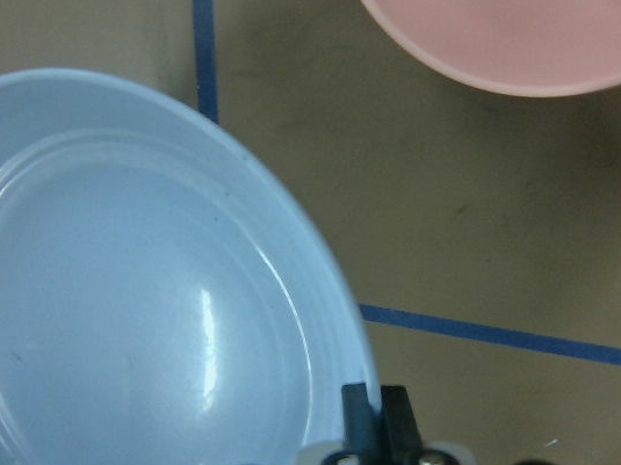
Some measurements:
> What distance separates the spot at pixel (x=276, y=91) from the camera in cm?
24.9 centimetres
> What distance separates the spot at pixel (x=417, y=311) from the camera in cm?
27.7 centimetres
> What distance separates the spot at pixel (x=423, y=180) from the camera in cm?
24.8 centimetres
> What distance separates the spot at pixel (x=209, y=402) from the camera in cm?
19.8 centimetres
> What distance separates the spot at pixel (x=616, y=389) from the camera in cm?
26.3 centimetres
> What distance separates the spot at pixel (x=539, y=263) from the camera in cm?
24.8 centimetres
